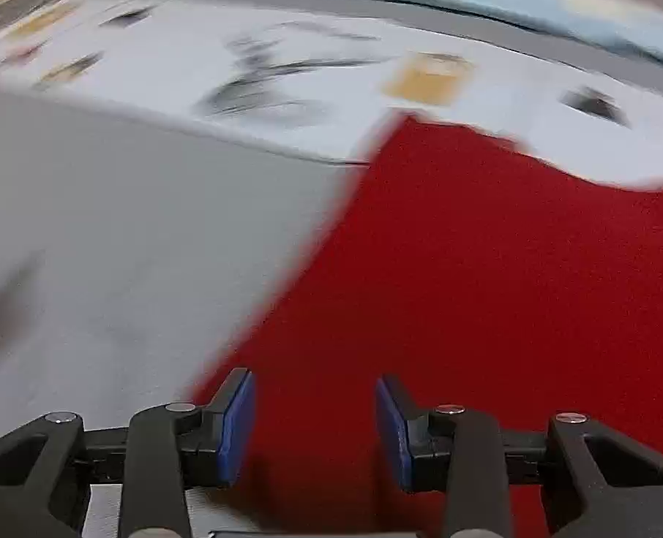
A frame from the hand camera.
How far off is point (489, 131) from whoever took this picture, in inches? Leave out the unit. 17.4
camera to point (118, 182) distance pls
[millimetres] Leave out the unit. 392
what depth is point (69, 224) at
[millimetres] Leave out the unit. 357
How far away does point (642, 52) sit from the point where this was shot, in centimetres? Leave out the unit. 60.0
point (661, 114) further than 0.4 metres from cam yes
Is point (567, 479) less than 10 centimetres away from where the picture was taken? yes
